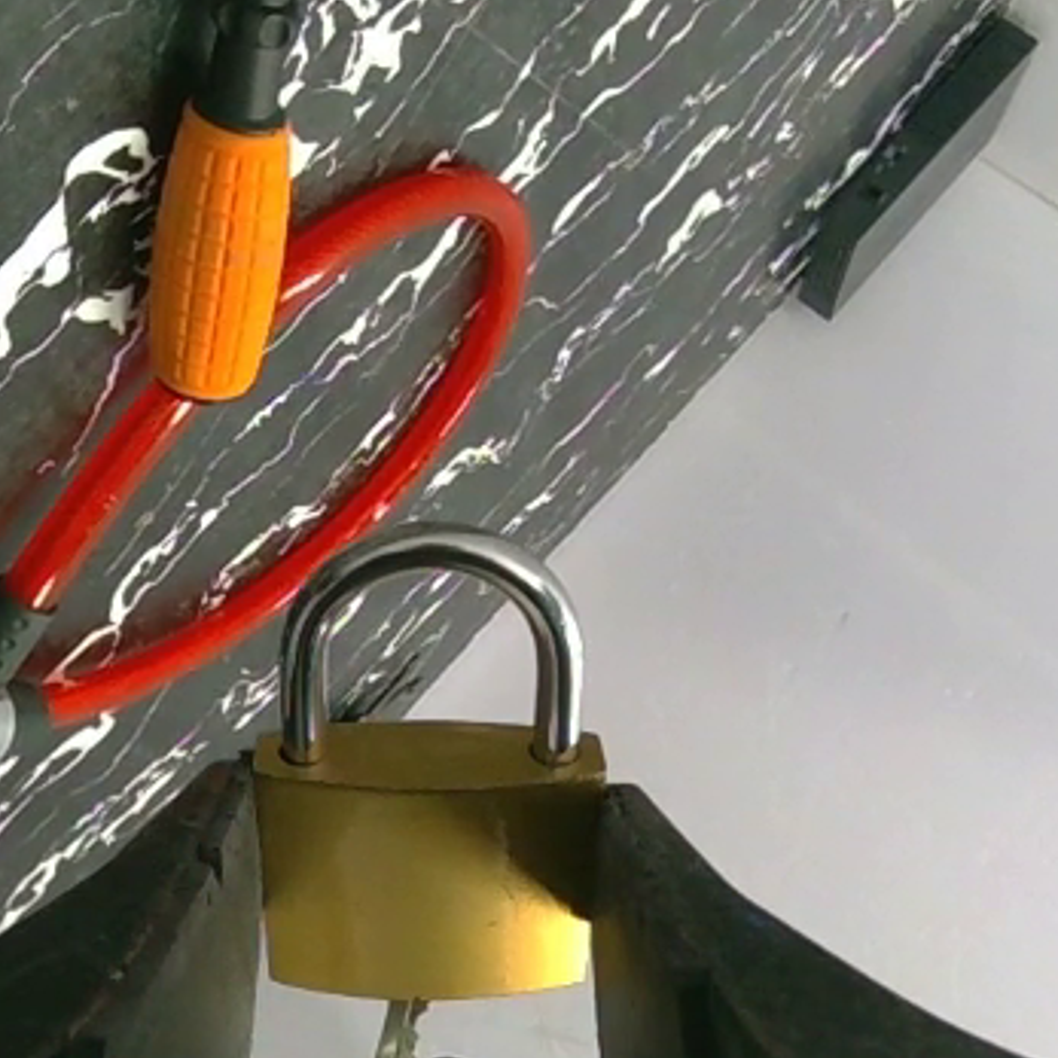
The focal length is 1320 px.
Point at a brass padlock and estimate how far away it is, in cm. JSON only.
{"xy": [419, 815], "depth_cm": 13.7}
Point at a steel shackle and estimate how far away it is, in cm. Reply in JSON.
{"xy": [474, 556], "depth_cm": 13.5}
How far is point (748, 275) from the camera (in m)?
0.69
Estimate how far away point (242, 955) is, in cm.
12.6
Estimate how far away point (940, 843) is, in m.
0.75
